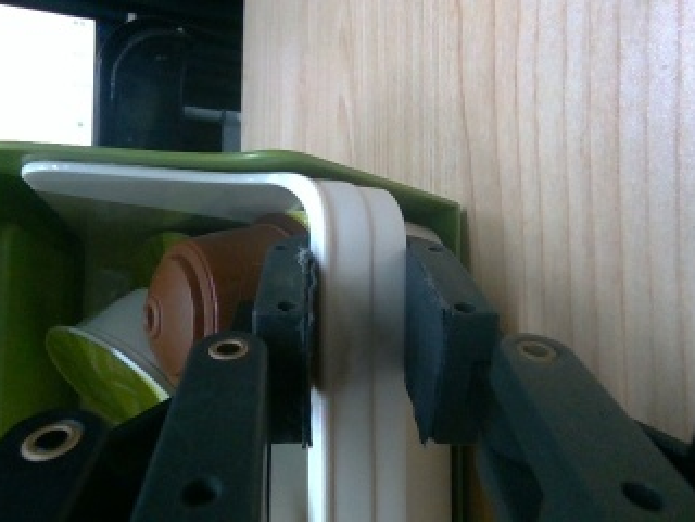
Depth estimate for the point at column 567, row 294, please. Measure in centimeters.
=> 11.6 centimeters
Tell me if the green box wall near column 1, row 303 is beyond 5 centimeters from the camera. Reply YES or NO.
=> YES
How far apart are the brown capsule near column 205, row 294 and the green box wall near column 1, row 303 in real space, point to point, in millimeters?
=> 56 millimeters
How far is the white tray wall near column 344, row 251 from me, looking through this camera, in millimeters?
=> 81 millimeters
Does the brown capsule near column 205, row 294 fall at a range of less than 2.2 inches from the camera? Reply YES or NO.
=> NO
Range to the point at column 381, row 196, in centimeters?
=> 9.2 centimeters
